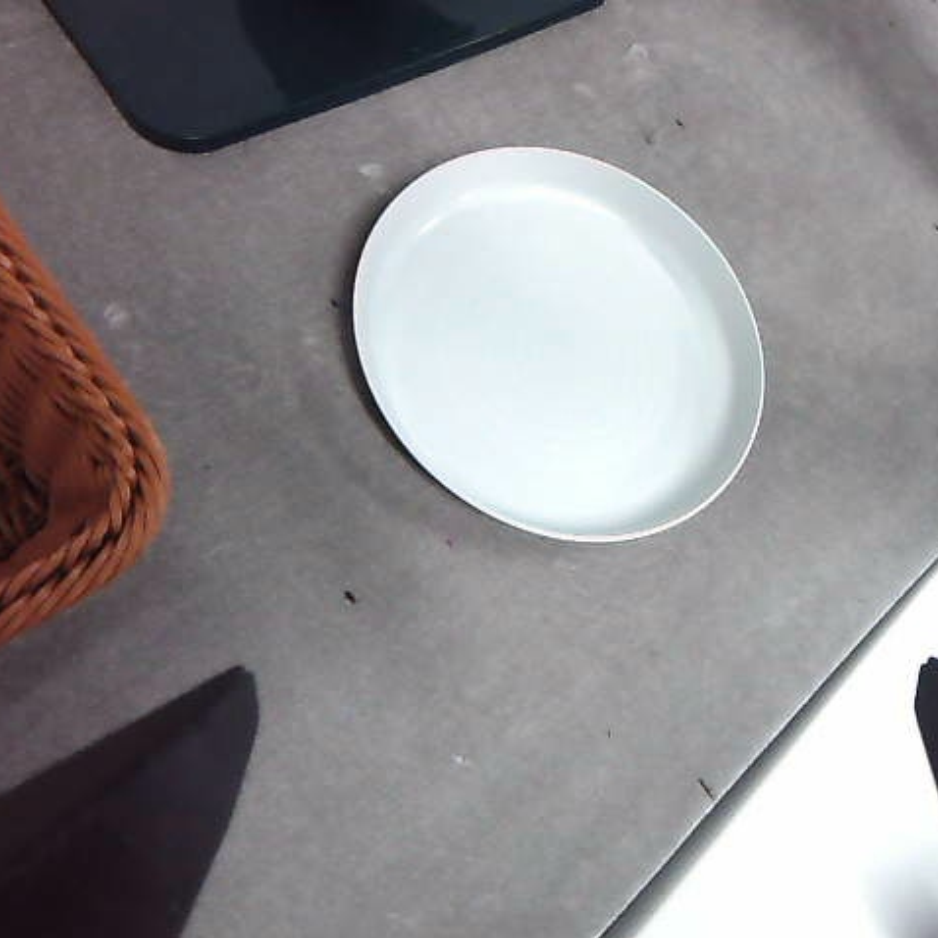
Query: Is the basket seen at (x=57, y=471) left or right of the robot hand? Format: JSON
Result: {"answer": "left"}
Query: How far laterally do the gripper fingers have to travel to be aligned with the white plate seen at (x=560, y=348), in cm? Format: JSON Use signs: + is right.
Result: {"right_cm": -1.4}
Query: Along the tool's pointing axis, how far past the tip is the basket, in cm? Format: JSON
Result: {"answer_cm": 16.3}
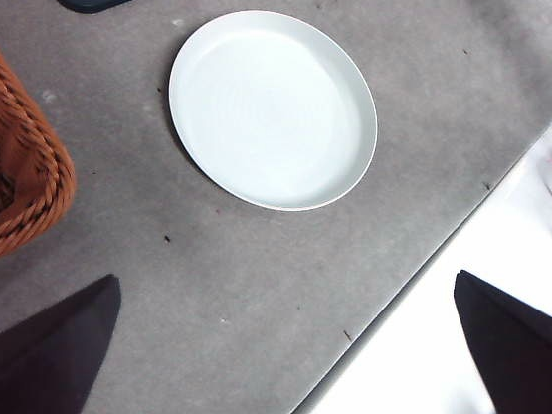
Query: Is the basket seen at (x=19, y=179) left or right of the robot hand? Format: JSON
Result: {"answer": "left"}
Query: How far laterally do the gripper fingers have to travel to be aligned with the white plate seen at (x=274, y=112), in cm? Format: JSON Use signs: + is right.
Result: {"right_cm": -1.4}
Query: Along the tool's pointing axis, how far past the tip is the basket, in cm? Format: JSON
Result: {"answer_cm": 16.3}
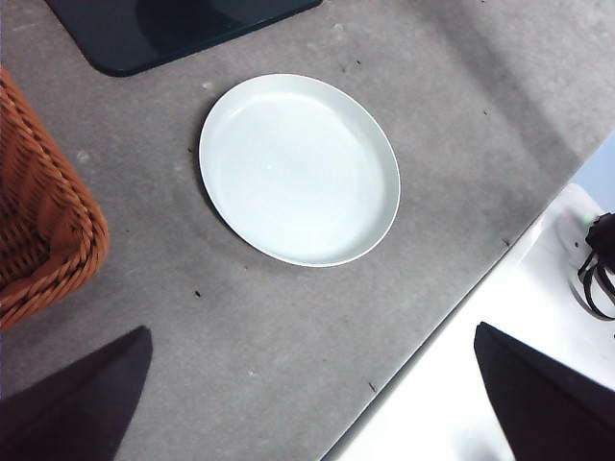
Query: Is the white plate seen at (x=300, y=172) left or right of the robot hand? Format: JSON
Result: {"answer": "left"}
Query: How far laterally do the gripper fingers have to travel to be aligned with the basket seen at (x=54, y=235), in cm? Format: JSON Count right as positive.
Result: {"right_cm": -17.2}
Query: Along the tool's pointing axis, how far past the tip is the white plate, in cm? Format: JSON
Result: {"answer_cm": 28.7}
